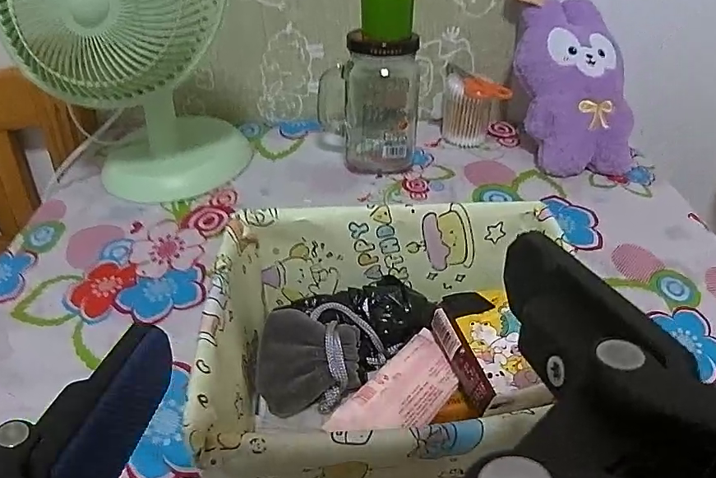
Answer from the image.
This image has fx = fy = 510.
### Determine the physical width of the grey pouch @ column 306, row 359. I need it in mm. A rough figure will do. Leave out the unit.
52

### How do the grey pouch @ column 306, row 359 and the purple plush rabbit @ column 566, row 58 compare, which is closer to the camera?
grey pouch

